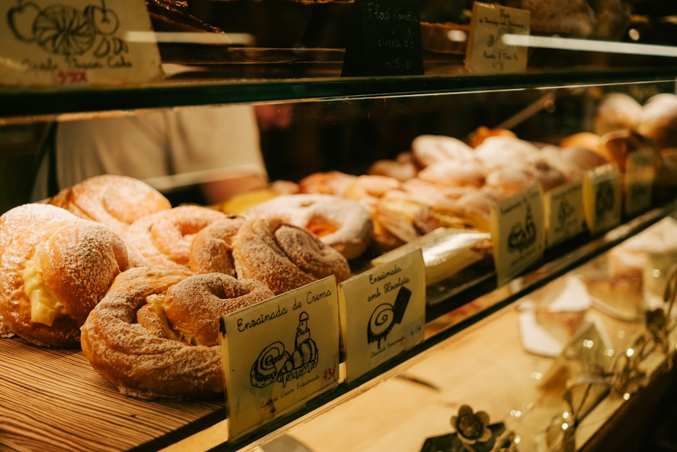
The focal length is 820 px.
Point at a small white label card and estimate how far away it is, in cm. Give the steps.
Location: (279, 353)
Edges: (229, 432), (335, 278)
Size in pixels = sqrt((335 - 229)**2 + (432 - 278)**2) = 187 px
Physical size ~ 11.2 cm
Distance from the camera = focal length * physical size / size in pixels = 820 * 11.2 / 187 = 49.1 cm
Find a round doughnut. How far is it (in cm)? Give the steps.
Location: (164, 331)
Edges: (89, 360), (267, 290)
Size in pixels = sqrt((267 - 89)**2 + (360 - 290)**2) = 191 px
Physical size ~ 11.8 cm
Distance from the camera = focal length * physical size / size in pixels = 820 * 11.8 / 191 = 50.7 cm
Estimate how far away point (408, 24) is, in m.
0.563
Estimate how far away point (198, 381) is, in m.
0.487
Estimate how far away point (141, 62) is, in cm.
43.9
